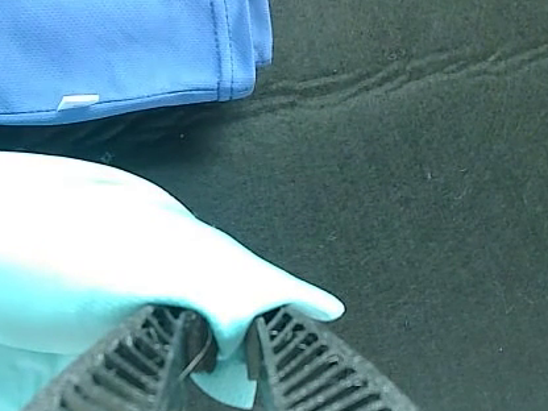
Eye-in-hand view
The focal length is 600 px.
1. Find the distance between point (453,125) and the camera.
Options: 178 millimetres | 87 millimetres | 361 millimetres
361 millimetres
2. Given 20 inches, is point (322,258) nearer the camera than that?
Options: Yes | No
Yes
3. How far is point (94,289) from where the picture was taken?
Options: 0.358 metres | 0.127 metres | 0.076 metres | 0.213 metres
0.127 metres
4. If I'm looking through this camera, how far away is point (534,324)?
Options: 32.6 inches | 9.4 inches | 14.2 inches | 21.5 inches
14.2 inches
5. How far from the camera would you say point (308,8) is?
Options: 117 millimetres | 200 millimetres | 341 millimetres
341 millimetres
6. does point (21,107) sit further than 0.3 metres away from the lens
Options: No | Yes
No
